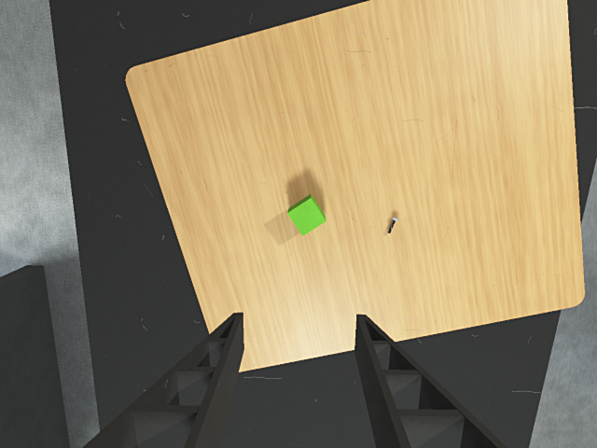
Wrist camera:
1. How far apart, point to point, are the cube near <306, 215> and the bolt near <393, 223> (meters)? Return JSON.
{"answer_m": 0.091}
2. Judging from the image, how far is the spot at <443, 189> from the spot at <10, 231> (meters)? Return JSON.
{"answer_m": 1.435}
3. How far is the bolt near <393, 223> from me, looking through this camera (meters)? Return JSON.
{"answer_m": 0.356}
